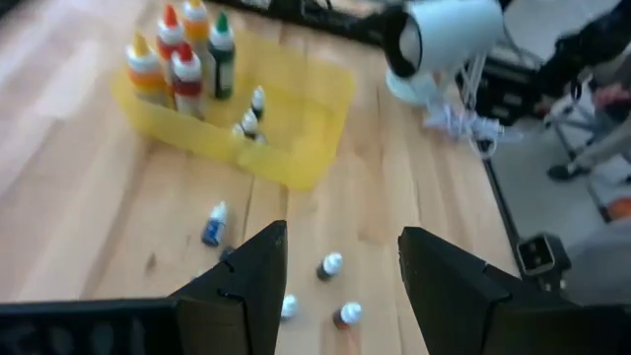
Of pixel (610,177) and pixel (167,86), the camera is farther from pixel (610,177).
The range from the camera to the tall bottles @ (182,64) is 330 mm.
The direct distance between pixel (167,86) and the tall bottles @ (182,64) works out to 51 mm.
Pixel (420,195) appears at a camera distance of 449 mm.
Measured from the camera, the closer of pixel (16,251) and pixel (376,252) is pixel (16,251).
The estimated depth of pixel (525,336) from the camera is 52 mm.
Going straight from pixel (525,336) to pixel (451,252) covers 30 mm.
